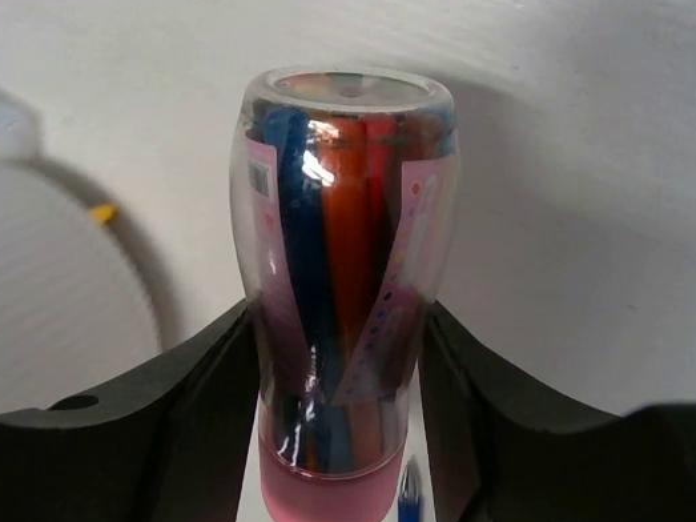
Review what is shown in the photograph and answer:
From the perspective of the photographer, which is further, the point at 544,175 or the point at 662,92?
the point at 544,175

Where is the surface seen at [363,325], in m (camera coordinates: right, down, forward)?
(0.003, 0.014, 0.110)

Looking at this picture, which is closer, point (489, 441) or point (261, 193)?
point (489, 441)

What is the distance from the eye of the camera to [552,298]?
0.563 ft

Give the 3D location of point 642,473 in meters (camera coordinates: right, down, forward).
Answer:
(0.021, 0.015, 0.036)

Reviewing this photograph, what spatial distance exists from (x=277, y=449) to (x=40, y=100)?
18.8 centimetres

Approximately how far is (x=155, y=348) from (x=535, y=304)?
0.17 meters

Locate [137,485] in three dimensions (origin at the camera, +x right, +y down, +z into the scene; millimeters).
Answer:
(-25, 27, 64)

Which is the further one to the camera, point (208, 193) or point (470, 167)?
point (208, 193)

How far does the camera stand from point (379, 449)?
0.13 meters

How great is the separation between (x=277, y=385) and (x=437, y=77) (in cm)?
9.9

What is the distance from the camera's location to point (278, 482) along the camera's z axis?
0.14 metres

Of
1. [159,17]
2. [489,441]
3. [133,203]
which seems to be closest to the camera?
[489,441]

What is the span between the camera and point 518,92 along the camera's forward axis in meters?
0.15

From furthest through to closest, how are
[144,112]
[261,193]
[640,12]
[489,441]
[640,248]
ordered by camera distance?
[144,112], [640,248], [640,12], [261,193], [489,441]

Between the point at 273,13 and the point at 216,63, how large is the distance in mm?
30

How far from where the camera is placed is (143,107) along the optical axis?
0.672 feet

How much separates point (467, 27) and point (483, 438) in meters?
0.12

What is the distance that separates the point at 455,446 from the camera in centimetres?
8.6

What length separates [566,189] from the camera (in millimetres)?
153

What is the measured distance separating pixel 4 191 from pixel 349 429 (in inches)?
6.83

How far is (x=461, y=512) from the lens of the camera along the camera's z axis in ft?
0.27

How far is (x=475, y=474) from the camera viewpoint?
0.234ft
